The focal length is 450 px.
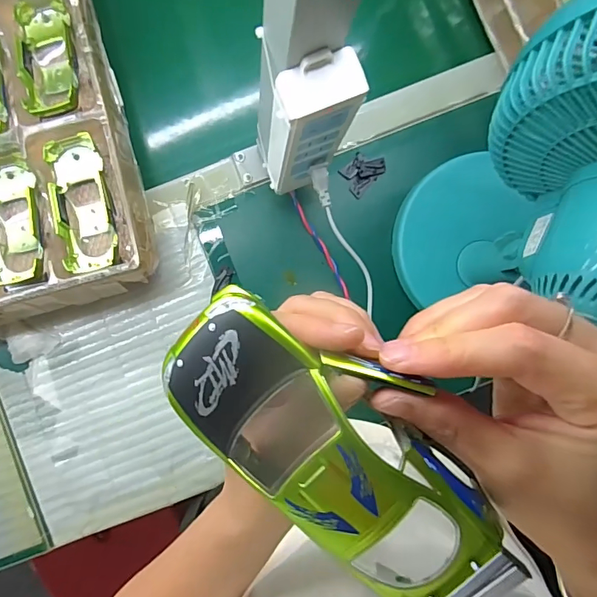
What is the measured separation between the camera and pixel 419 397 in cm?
15.2

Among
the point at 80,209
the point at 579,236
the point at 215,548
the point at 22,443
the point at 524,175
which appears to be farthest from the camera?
the point at 22,443

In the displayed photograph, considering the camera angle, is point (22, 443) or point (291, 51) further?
point (22, 443)

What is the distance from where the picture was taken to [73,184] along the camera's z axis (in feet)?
1.377

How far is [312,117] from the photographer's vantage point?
11.34 inches

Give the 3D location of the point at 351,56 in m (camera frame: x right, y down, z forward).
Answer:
(0.031, -0.152, 0.283)

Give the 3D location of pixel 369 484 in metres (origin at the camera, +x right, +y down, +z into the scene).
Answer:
(0.021, 0.057, 0.143)

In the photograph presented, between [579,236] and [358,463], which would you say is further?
[579,236]

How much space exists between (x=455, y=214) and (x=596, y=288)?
0.227 m

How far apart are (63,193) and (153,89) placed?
17.04 inches

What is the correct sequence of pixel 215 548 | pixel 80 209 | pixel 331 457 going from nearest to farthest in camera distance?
pixel 331 457 → pixel 215 548 → pixel 80 209

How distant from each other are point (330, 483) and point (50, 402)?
446mm

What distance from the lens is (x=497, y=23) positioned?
0.517 meters

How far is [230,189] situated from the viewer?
19.80 inches

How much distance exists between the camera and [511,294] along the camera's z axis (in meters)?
0.159

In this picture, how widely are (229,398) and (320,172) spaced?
28.3 cm

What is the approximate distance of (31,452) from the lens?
47.2cm

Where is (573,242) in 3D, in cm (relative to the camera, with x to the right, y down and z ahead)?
(18.4, -3.9, 33.4)

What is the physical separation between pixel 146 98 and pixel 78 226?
43.3cm

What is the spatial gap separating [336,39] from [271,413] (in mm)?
224

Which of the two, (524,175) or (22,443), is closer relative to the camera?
(524,175)

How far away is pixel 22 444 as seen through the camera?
472 mm

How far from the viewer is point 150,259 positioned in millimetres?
415
